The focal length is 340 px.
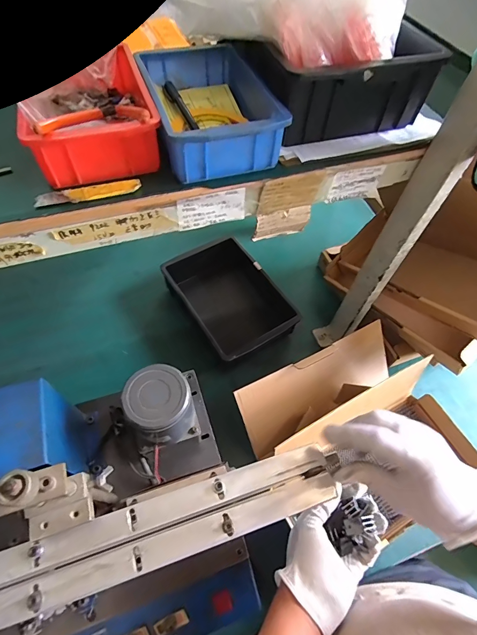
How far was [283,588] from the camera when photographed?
0.344 m

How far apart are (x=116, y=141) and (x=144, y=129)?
0.103 ft

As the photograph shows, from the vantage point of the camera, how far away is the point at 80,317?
0.863 metres

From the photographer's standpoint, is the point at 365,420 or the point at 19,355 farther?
the point at 19,355

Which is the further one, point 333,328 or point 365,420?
point 333,328

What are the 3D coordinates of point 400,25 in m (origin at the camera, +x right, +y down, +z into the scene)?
(0.189, -0.342, 0.399)

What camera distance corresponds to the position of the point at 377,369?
27.76 inches

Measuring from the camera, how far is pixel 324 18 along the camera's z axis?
0.334 metres

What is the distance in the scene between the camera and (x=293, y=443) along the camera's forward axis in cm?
52.6

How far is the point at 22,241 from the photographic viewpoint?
0.361 meters

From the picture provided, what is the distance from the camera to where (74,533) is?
0.313 metres

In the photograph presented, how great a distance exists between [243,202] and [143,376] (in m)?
0.243

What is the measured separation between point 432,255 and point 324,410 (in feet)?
1.339

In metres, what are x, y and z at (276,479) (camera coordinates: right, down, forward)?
(0.039, 0.166, 0.348)

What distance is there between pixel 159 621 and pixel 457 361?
1.954ft

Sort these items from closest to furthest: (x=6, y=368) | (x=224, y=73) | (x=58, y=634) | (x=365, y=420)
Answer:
(x=365, y=420)
(x=58, y=634)
(x=224, y=73)
(x=6, y=368)

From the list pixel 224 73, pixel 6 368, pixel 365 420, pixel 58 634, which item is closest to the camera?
pixel 365 420

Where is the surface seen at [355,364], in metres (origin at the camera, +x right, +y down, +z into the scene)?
(0.232, 0.093, 0.675)

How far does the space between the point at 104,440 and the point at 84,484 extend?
167 millimetres

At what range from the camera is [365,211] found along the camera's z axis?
102.8 cm

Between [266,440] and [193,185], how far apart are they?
464 millimetres

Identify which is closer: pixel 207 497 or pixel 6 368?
pixel 207 497

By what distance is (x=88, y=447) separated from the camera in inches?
18.07
